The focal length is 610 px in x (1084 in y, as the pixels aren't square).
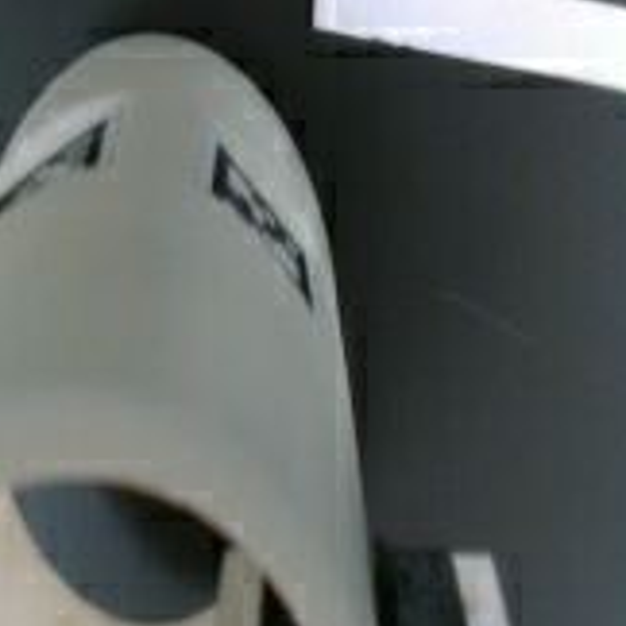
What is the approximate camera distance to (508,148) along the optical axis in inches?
6.02

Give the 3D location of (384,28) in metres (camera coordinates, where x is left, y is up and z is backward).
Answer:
(-0.018, 0.039, -0.149)

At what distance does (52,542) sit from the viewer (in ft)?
0.547

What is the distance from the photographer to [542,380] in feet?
0.529

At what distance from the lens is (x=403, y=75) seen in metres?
0.151

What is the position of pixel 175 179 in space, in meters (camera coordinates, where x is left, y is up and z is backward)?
(0.018, 0.010, -0.081)

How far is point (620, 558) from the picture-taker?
0.168 m

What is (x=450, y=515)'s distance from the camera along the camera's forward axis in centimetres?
16.7

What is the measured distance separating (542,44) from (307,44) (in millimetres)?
58

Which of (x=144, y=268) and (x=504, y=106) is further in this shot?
(x=504, y=106)

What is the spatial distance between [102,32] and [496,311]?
0.353ft

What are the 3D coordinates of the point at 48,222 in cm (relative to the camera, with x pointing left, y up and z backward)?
(3.2, 0.6, -7.4)

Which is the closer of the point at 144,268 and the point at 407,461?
the point at 144,268

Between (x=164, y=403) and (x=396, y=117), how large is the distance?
0.103 metres

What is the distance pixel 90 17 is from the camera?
150 mm

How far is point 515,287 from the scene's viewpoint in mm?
158

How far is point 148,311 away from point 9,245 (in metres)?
0.019

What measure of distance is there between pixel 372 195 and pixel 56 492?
0.313 ft

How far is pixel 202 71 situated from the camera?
105 mm

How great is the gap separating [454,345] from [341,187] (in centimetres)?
3.8

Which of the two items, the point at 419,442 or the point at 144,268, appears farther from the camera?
the point at 419,442
